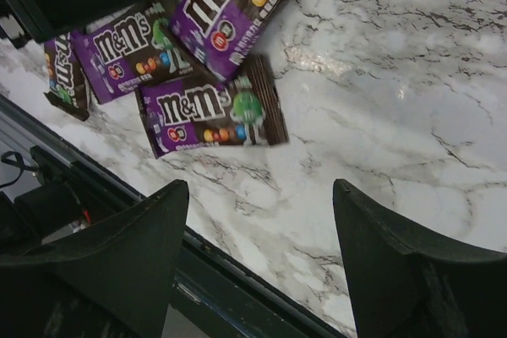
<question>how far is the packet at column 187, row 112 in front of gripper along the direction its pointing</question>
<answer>0.099 m</answer>
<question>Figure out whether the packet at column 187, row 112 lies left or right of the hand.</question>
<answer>left</answer>
